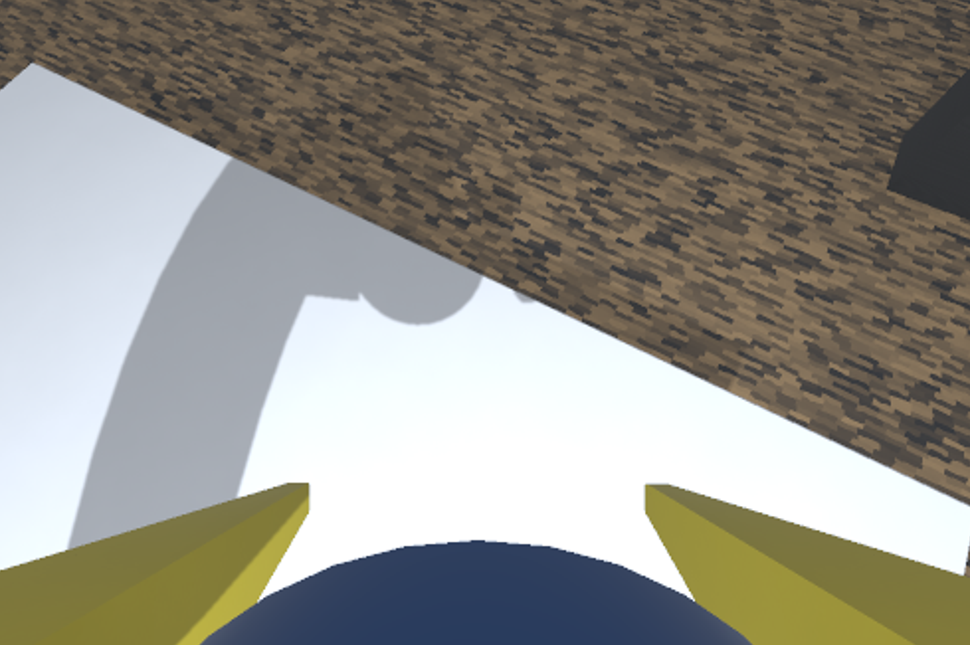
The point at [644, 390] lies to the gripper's right.
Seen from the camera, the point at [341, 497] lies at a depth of 40.2 cm.
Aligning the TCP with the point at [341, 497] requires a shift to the left.
